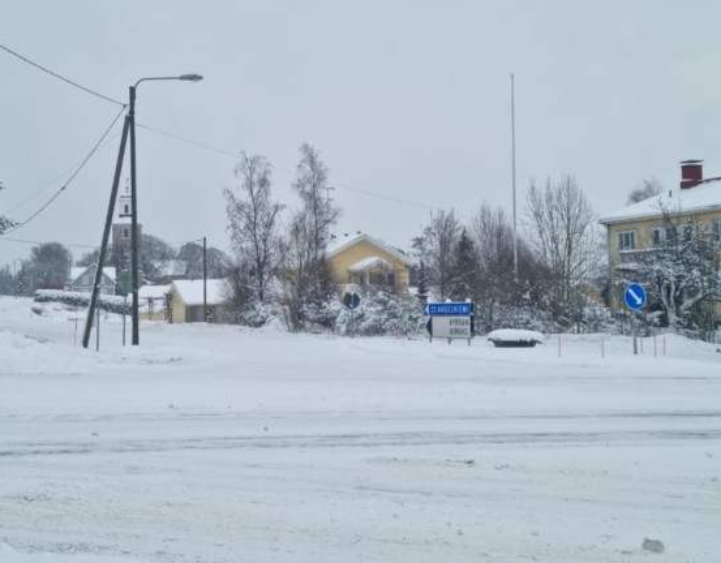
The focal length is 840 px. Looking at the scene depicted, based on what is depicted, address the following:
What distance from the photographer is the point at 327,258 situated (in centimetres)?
5672

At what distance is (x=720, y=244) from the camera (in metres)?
46.3

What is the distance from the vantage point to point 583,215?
50384 millimetres

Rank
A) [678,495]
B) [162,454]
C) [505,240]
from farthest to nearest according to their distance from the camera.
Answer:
[505,240]
[162,454]
[678,495]

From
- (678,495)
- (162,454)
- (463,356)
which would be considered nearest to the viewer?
(678,495)

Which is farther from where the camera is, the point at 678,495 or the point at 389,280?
the point at 389,280

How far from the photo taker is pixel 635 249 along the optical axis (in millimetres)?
53257

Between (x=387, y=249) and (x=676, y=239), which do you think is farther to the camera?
(x=387, y=249)

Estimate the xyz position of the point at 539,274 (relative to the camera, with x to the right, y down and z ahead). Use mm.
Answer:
(9281, -436, 44935)

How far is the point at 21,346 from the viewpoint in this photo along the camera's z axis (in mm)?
21912

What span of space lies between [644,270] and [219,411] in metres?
31.9

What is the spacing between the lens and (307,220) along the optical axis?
56592mm

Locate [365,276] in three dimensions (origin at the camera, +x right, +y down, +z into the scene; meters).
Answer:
(0.38, -0.44, 72.30)

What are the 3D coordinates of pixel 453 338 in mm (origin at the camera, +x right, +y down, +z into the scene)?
(3675, 2244, 34444)

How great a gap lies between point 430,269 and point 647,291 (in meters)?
13.0

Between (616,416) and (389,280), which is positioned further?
(389,280)

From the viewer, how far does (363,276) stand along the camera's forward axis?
71463 mm

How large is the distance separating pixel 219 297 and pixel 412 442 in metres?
65.4

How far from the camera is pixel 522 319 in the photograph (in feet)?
146

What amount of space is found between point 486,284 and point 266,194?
1967 centimetres

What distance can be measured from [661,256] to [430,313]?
13.2m

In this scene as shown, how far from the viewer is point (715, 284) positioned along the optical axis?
38.8 m

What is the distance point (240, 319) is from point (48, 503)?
52.3m
